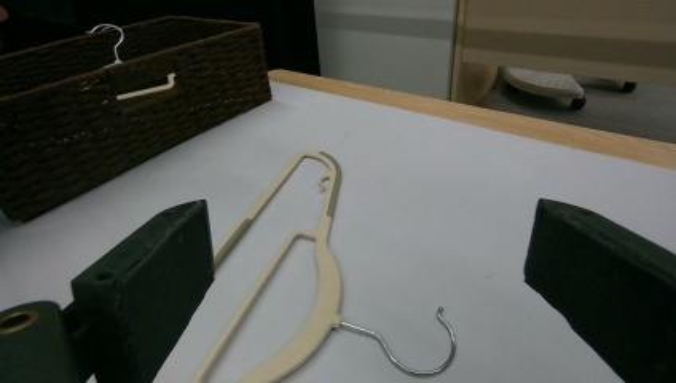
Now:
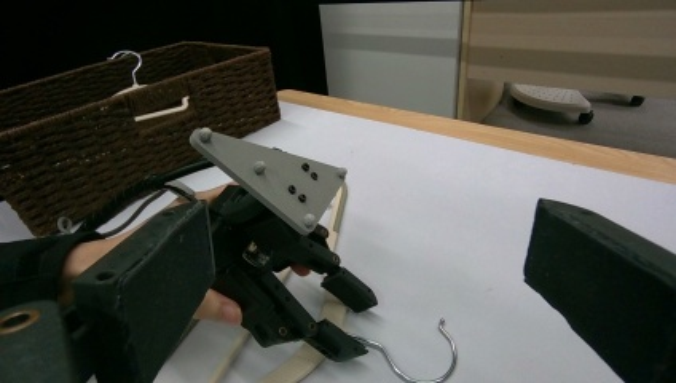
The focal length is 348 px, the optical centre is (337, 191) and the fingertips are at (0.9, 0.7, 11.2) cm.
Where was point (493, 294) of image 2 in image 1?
[492, 281]
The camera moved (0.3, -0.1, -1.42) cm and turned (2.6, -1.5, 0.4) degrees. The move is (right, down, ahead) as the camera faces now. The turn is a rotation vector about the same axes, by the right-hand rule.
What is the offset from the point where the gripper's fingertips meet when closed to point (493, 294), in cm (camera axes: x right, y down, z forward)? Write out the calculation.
Match in image 1: (492, 281)
Lens distortion: small
Without the rotation = (492, 281) rotated by (-2.6, 1.5, -0.4) degrees = (506, 298)
Shift in x = 506 − 493 = 13 px
Pixels from centre = 506 − 337 = 169 px
Depth = (focal length × move right − pixels from centre × move ahead) / shift = (348 × 0.3 − 169 × (-1.42)) / 13 = (104.4 − (-239.98)) / 13 = 344.38 / 13 = 26.5 cm
Right of the camera = (x − centre x) × depth / focal length = (493 − 337) × 26.5 / 348 = 11.9 cm
Down from the camera = (y − centre y) × depth / focal length = (294 − 191) × 26.5 / 348 = 7.8 cm
Offset = (right, down, depth) − fingertips = (11.9, 7.8, 26.5) − (0.9, 0.7, 11.2) = (11.0, 7.1, 15.3) cm
If I closed now, would that point be between the fingertips? no
